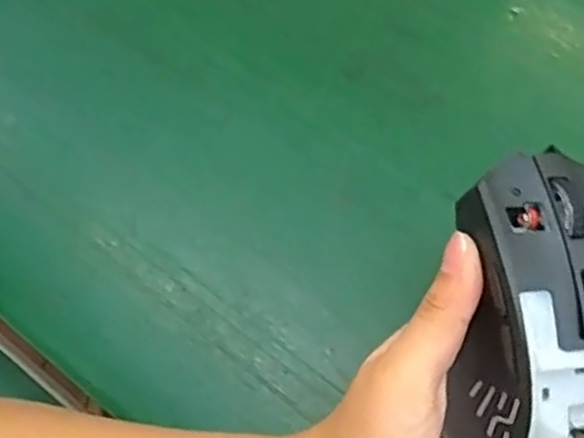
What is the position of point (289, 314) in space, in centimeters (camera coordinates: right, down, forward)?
(0.0, 4.4, 32.6)

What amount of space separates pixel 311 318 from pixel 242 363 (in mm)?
37

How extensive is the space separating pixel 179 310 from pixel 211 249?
0.033 m

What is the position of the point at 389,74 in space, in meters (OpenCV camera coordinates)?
(0.057, -0.082, 0.388)

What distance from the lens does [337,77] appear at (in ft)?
1.275

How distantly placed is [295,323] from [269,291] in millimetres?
20

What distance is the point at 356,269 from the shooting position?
13.25 inches

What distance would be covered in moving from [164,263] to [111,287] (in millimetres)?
27

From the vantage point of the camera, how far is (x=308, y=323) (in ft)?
1.062

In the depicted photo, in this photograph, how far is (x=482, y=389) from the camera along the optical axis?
224 millimetres

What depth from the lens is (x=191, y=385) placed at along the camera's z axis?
1.049 ft

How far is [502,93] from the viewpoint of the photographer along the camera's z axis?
0.373 meters

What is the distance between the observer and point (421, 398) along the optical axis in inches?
8.44

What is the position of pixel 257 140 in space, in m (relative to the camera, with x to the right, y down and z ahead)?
(-0.017, -0.042, 0.372)

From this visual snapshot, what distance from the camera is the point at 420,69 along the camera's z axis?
0.388m

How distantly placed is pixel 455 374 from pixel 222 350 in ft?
0.417

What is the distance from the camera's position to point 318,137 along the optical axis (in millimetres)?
375
